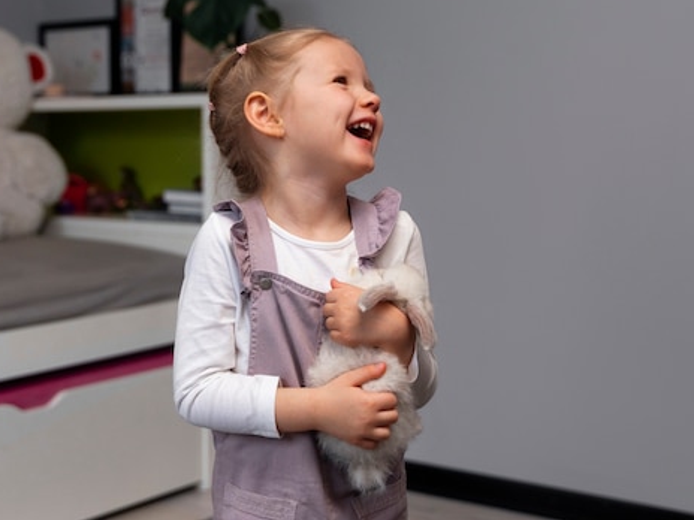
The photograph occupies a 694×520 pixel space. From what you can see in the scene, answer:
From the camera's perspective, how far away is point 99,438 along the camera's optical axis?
7.77 ft

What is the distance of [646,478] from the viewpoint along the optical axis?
92.3 inches

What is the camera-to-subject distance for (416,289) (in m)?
1.19

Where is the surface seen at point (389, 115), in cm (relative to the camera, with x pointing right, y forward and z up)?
(9, 260, 32)

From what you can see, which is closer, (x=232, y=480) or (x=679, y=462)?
(x=232, y=480)

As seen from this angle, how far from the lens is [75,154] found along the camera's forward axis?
10.5ft

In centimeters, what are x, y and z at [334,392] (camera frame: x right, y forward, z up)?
(-1, 115, -13)

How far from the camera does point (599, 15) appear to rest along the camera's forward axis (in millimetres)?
2319

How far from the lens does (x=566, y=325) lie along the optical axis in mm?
2406

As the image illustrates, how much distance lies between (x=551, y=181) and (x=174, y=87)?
102 centimetres

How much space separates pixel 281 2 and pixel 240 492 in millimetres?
1758

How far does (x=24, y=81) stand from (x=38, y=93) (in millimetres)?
112

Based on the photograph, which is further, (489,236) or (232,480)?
(489,236)

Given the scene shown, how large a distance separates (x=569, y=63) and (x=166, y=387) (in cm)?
106

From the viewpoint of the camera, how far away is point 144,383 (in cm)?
246

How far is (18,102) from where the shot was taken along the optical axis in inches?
113

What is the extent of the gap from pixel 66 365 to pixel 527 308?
0.94 meters

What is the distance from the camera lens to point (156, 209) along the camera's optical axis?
114 inches

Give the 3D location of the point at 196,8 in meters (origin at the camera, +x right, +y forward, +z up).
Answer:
(-0.33, 2.61, 0.56)

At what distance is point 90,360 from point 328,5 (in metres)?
0.96
